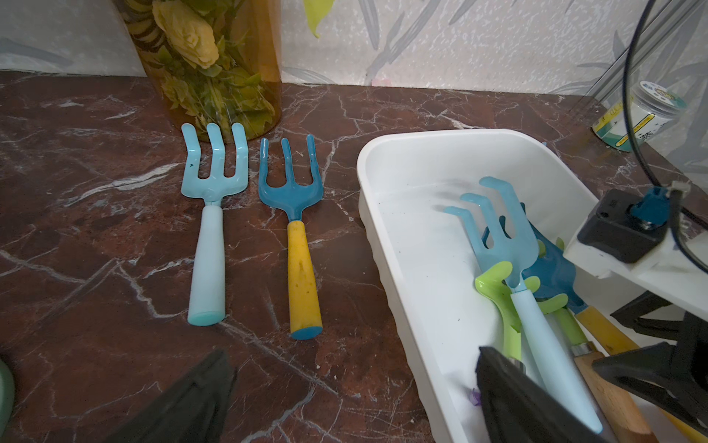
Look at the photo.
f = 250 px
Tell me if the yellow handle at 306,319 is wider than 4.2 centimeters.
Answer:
No.
